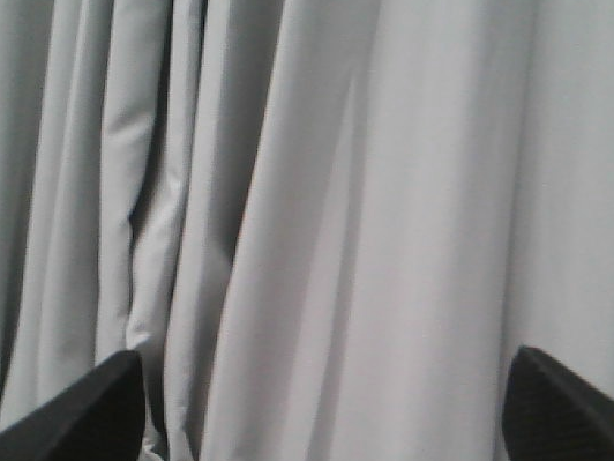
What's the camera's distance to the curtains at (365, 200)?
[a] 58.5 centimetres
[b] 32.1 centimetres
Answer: [a] 58.5 centimetres
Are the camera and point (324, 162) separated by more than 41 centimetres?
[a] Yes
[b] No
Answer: [a] Yes
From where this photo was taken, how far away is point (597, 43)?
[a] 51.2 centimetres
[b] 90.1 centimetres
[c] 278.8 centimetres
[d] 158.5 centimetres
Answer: [a] 51.2 centimetres
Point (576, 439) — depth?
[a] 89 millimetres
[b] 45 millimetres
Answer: [a] 89 millimetres
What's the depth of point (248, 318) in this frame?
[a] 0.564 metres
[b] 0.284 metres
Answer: [a] 0.564 metres
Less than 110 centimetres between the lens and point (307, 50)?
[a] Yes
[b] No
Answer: [a] Yes
